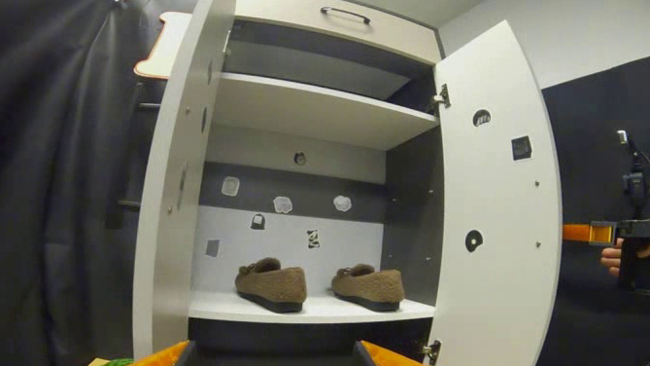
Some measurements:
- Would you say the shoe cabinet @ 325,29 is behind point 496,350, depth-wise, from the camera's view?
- yep
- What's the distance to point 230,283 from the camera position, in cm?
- 68.0 centimeters
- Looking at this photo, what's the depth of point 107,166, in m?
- 0.671 meters
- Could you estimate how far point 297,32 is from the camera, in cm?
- 59.1 centimeters
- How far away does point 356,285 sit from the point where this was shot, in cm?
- 57.9 centimeters
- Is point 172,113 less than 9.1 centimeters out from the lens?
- nope
